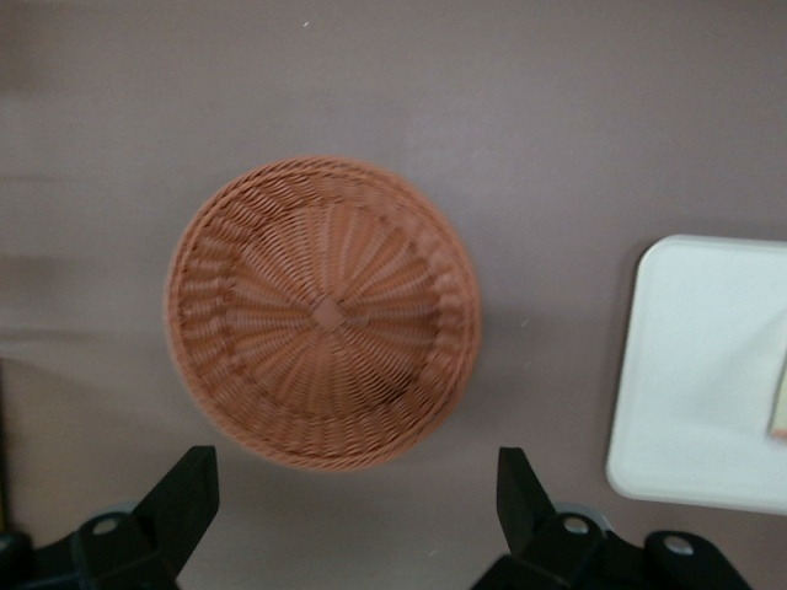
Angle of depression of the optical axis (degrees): 81
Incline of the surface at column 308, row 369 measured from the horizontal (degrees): 4
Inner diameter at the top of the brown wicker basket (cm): 27.4
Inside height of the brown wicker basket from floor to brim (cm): 4.4
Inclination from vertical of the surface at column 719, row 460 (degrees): 90
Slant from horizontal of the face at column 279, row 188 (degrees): 56
